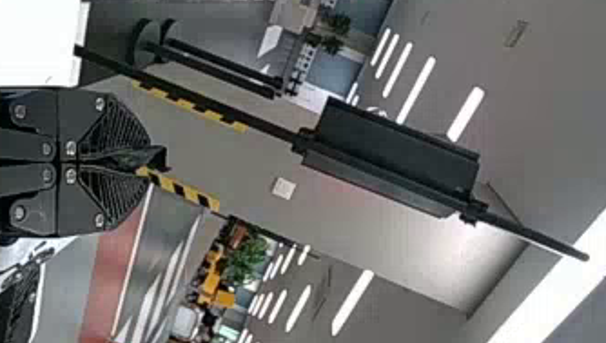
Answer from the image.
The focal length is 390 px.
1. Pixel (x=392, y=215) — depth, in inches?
That's 97.2in.
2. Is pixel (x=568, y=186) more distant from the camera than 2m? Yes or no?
yes
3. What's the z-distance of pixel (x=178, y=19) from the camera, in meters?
Depth: 2.584m.
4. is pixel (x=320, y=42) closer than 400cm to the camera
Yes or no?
no
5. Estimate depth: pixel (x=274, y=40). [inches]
I'd estimate 265.7in.
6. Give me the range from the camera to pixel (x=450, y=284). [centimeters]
About 259.7cm.
